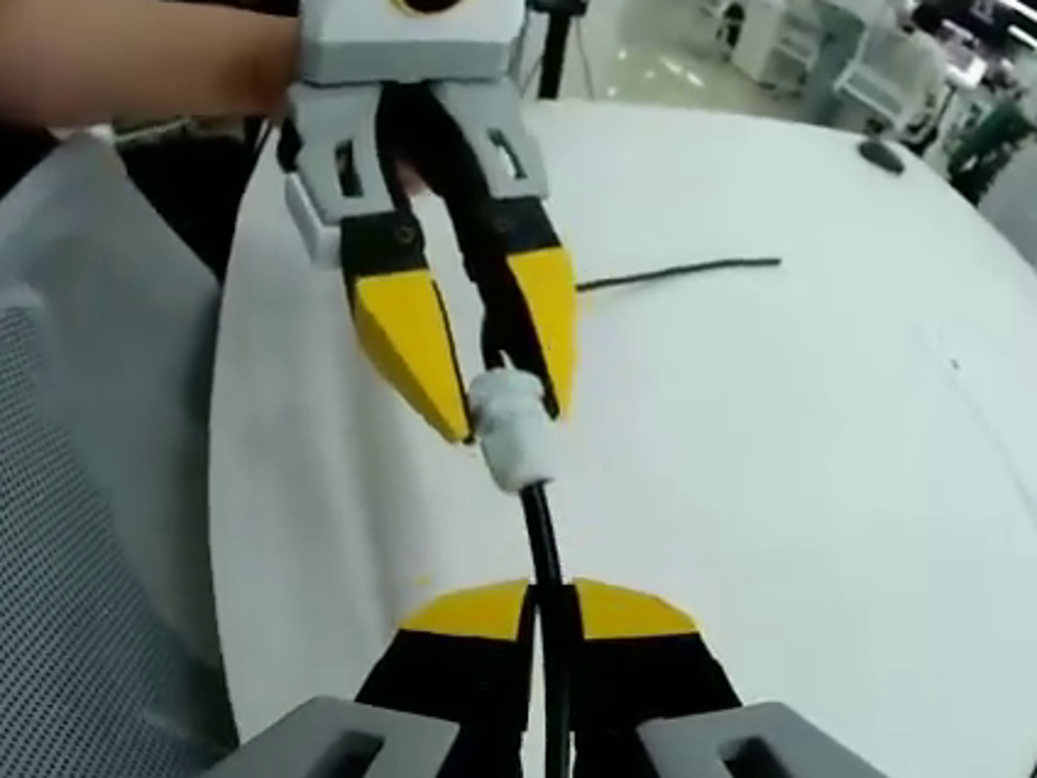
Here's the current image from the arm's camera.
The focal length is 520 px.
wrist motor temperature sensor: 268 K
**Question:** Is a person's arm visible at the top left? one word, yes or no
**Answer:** Yes

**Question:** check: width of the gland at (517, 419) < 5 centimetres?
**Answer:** yes

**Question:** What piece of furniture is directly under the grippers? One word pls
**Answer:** Table

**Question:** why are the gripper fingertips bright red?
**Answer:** They're yellow, not red.

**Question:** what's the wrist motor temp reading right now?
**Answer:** The wrist motor temperature reads 268 K.

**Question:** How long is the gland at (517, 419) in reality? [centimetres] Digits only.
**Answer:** 3.2

